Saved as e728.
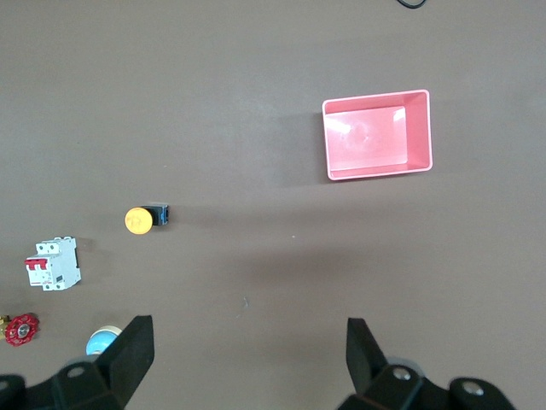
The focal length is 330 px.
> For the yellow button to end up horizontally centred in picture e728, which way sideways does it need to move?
right
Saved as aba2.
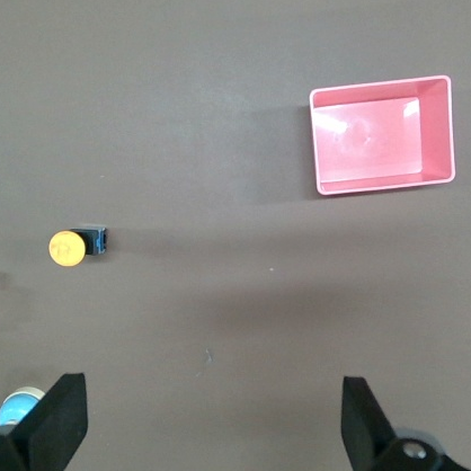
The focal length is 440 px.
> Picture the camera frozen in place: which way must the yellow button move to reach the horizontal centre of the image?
right
